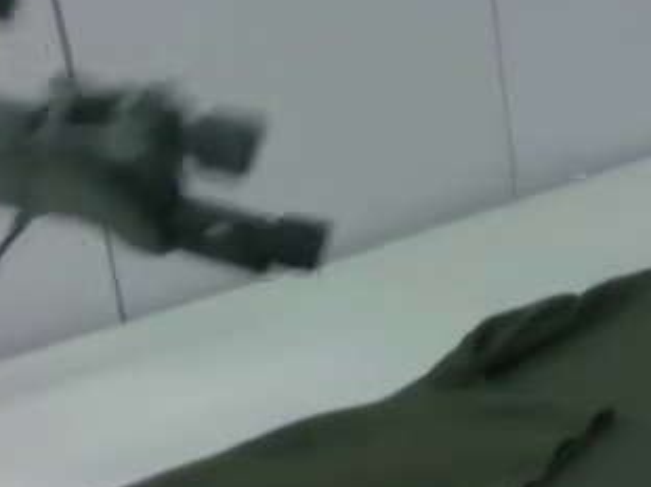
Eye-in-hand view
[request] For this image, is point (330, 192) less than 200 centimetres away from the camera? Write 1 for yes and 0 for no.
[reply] 1
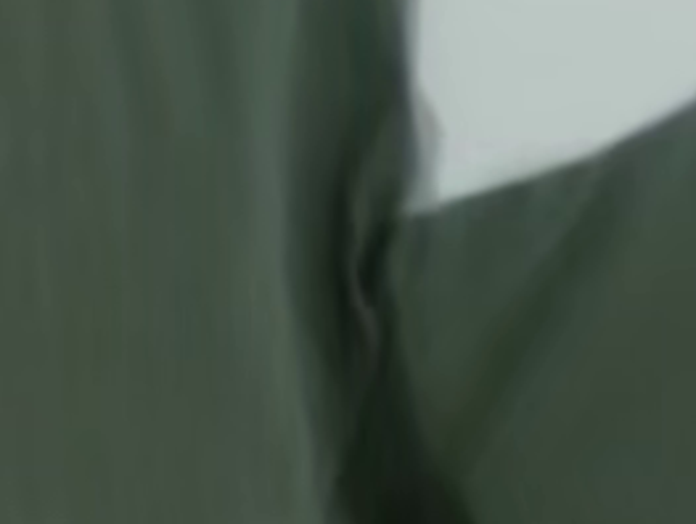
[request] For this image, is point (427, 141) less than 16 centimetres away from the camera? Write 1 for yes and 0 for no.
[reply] 0
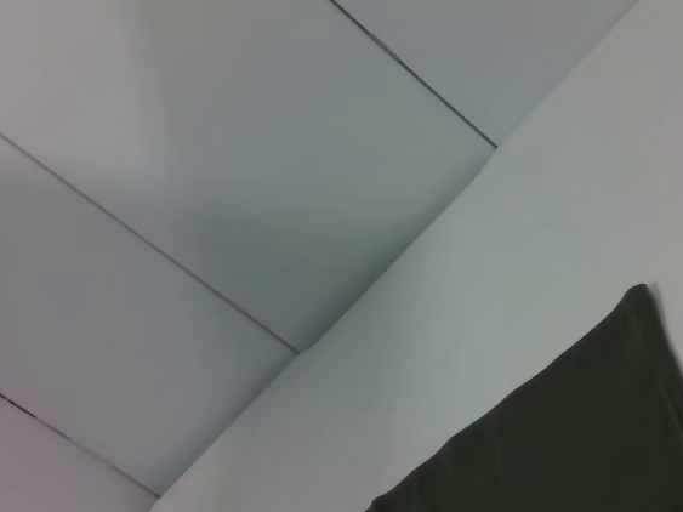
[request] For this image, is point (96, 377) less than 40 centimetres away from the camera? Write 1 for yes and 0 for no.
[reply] 0
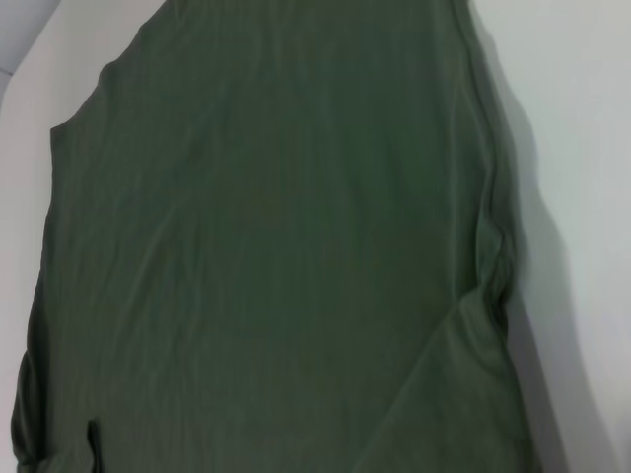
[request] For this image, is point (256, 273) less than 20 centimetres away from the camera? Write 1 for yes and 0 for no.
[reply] 0
